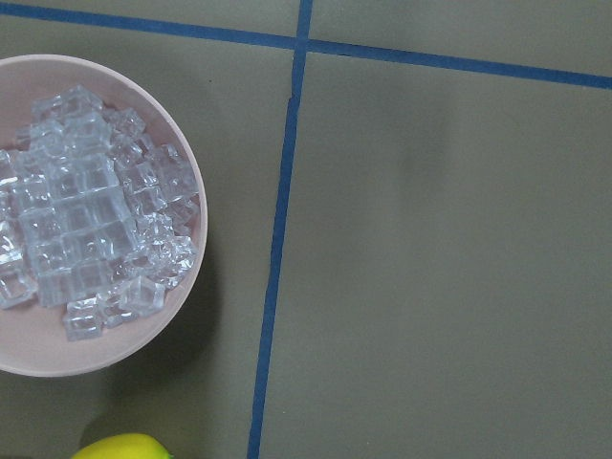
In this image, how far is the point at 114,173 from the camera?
31.4cm

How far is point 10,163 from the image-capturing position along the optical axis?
12.46 inches

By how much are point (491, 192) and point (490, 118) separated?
0.063m

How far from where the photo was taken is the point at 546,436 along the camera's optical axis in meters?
0.388

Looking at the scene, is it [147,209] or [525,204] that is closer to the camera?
[147,209]

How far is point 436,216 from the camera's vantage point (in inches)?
14.82

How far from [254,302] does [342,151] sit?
0.149m

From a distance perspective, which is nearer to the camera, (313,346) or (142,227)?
(142,227)

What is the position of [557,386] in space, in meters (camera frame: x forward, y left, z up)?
(0.385, -0.218, -0.139)

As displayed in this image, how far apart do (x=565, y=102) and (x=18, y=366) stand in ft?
1.499

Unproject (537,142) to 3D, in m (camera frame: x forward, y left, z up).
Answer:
(0.375, -0.195, 0.072)

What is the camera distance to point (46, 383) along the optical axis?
37.9cm

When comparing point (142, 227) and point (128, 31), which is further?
point (128, 31)

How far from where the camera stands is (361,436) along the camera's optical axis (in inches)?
15.17

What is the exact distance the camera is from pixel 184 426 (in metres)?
0.382

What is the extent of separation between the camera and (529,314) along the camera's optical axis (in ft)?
1.253

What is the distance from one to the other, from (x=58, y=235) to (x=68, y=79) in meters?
0.107

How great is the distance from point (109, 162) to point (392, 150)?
0.725ft

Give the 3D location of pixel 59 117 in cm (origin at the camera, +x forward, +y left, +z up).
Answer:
(31.0, 17.4, 7.8)

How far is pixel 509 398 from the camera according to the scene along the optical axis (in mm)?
385

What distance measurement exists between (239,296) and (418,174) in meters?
0.184
